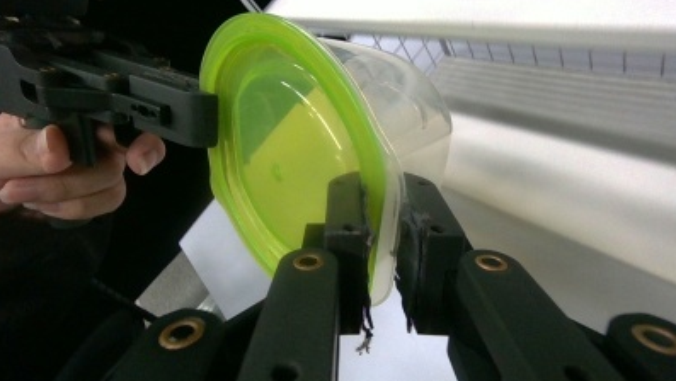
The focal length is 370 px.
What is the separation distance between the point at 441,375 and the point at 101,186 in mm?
264

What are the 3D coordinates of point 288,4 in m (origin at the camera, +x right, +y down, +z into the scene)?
(-0.038, -0.144, 0.283)

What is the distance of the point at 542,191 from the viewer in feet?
0.950

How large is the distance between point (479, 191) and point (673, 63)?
176mm

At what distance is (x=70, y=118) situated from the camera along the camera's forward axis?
0.171 metres

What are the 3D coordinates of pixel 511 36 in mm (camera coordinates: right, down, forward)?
(68, -60, 142)

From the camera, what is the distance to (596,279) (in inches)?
9.84

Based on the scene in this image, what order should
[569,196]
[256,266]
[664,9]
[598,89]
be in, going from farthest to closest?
1. [256,266]
2. [598,89]
3. [569,196]
4. [664,9]

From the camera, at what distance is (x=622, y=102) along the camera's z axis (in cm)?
29.0

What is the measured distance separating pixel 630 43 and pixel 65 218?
0.281 metres

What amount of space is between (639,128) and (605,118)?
0.97 inches

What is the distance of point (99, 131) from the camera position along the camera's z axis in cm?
20.5

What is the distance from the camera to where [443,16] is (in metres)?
0.165

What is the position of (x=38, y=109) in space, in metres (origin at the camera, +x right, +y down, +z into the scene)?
(-0.127, -0.034, 0.156)

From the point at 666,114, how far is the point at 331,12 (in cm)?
25.5

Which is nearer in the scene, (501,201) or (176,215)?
(501,201)

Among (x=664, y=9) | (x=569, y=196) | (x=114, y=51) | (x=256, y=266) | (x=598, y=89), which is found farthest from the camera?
(x=256, y=266)

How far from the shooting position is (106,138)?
209 mm

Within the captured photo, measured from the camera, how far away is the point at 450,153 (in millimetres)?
358

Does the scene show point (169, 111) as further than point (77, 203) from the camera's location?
No

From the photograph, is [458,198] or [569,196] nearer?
[569,196]

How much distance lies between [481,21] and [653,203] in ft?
0.640

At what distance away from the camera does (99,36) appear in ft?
0.651
